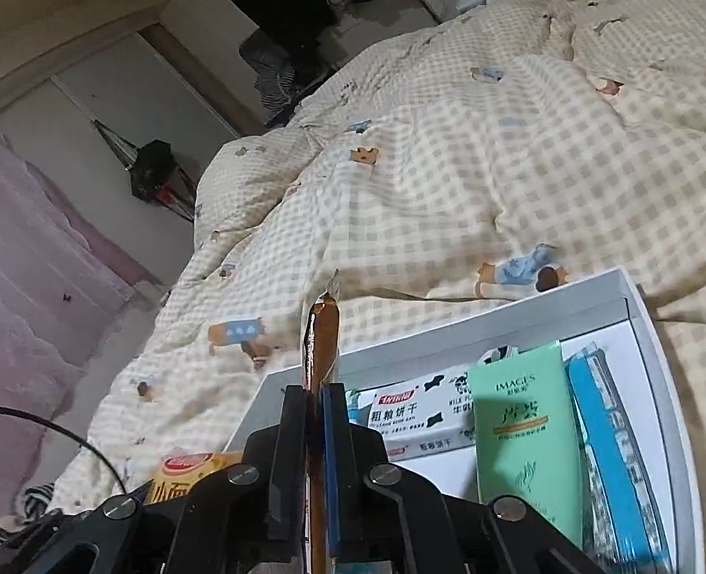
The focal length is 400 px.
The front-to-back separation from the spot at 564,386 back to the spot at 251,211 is 0.6 metres.
